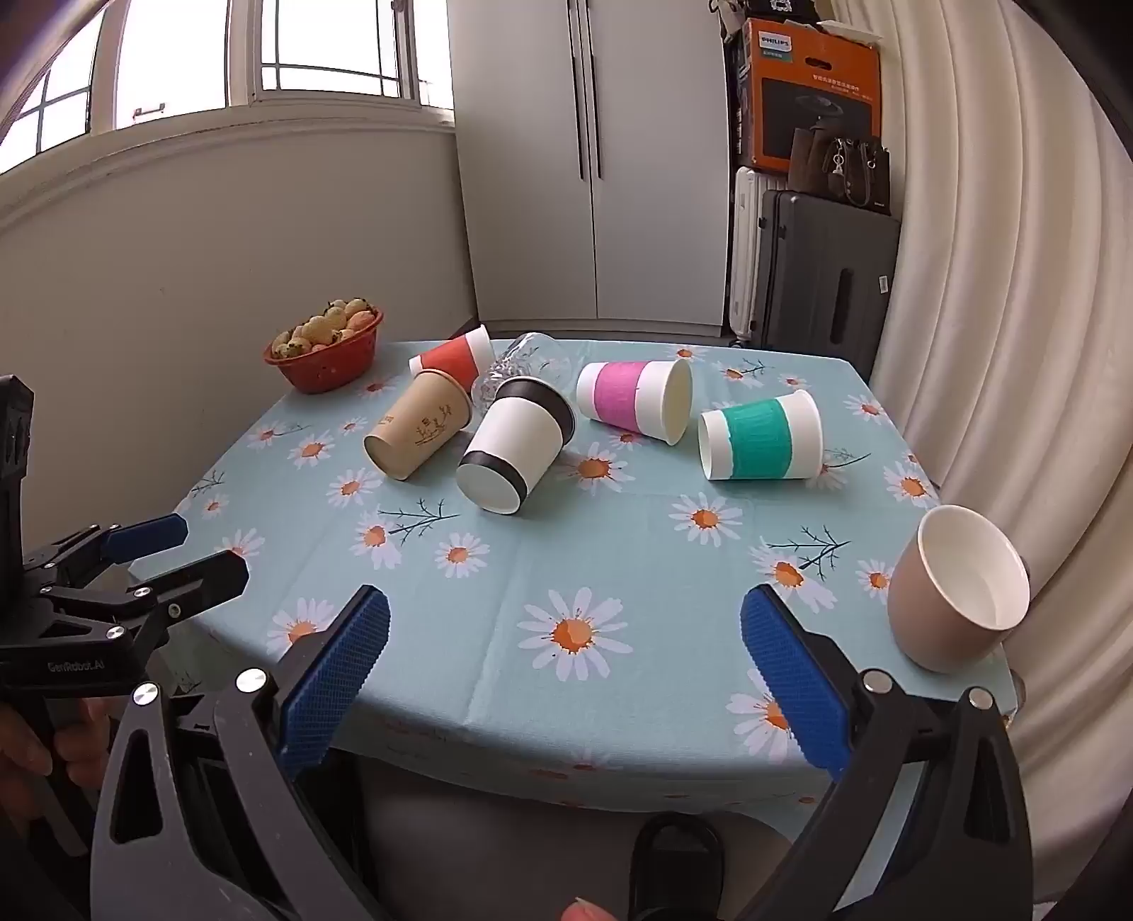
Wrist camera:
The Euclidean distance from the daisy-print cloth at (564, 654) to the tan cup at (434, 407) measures 9.3 inches.
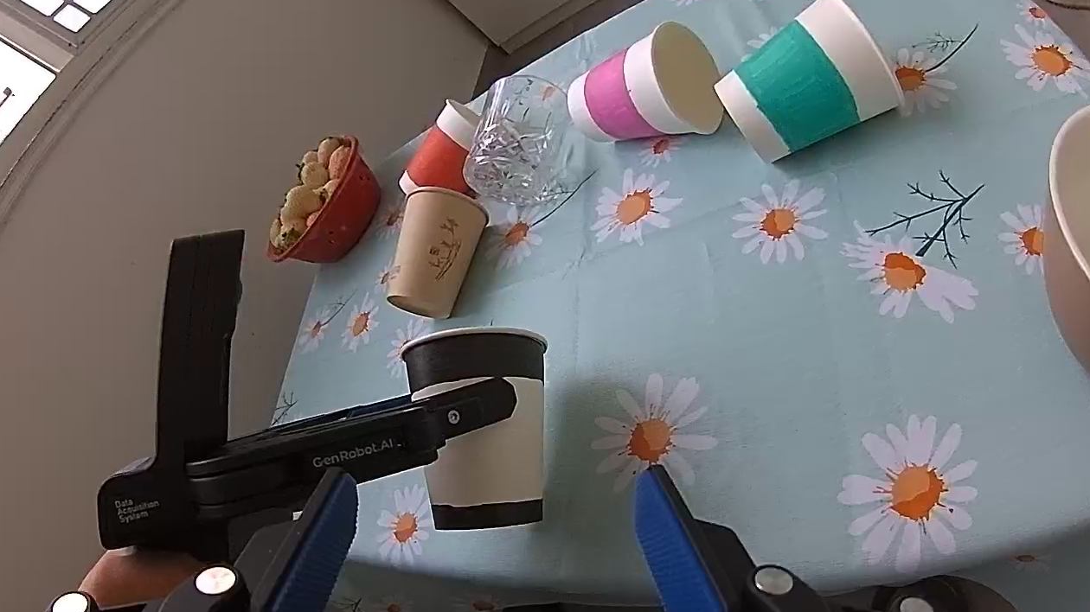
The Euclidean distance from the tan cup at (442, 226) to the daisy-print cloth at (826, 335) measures 10.9 inches.
